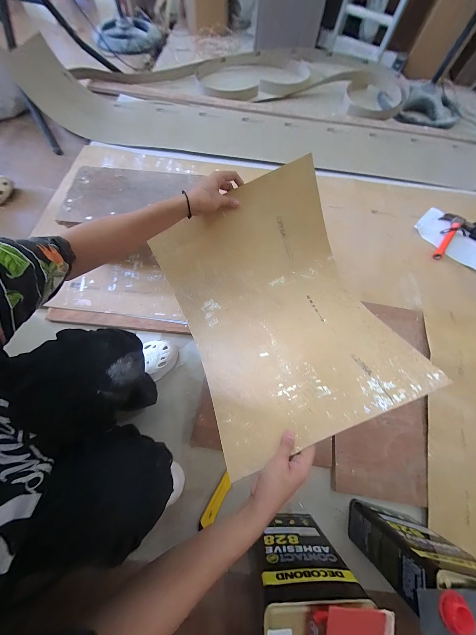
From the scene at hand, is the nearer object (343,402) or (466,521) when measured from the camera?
(343,402)

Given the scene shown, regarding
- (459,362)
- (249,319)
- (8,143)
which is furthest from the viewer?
(8,143)

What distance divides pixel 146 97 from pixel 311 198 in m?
1.275

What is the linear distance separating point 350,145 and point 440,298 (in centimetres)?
90.0

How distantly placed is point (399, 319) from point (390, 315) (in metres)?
0.032

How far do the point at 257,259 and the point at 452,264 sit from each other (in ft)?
2.806

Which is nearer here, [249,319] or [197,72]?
[249,319]

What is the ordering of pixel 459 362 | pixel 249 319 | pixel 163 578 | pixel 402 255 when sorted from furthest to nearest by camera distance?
pixel 402 255
pixel 459 362
pixel 249 319
pixel 163 578

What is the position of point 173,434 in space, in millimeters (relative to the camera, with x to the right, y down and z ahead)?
(-180, 328, 585)

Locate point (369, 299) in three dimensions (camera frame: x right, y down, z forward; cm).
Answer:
(47.1, -6.5, 74.9)

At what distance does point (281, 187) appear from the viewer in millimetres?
446

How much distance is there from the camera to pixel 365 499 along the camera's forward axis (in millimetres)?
550

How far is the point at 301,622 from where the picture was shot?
0.301 m

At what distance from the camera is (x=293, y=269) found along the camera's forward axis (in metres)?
0.522

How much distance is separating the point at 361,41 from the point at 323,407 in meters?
2.304

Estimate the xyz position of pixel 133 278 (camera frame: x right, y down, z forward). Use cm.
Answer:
(-36.2, -13.4, 72.7)

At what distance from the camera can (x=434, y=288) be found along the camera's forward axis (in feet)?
2.525

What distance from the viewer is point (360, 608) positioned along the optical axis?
288 mm

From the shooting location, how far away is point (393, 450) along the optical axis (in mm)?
586

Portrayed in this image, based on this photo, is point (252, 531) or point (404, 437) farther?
point (404, 437)

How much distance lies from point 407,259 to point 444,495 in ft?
2.469

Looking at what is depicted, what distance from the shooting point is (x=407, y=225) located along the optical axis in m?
0.885

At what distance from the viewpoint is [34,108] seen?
91.0 centimetres
